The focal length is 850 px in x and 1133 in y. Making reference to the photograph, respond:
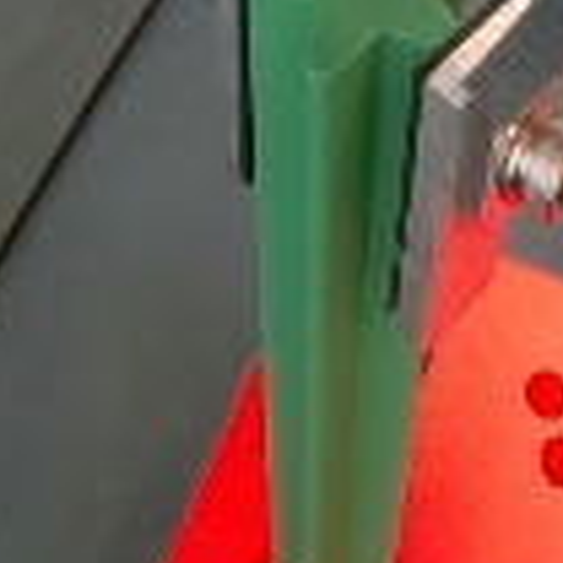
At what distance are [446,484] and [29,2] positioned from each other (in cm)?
28.1

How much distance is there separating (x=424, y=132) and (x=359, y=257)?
0.042 meters

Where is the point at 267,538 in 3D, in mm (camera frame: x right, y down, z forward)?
(-4, 62, 268)

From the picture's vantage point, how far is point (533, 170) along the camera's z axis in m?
0.109

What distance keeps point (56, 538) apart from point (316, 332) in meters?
0.207

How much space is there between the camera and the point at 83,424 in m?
0.353

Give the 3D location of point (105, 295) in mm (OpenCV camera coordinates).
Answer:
(-79, 5, 385)

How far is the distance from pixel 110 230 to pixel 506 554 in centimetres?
22.5

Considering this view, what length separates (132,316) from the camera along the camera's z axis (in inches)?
14.87

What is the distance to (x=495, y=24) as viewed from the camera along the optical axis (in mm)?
114

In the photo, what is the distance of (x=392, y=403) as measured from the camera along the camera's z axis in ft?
0.556

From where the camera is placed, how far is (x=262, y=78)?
0.141 meters

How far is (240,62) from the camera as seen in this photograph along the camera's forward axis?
0.142 meters

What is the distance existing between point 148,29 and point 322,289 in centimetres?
34.6

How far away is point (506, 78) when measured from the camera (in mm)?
109

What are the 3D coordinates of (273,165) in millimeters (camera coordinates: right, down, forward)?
(-1, -15, 149)

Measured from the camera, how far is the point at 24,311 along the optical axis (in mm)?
385
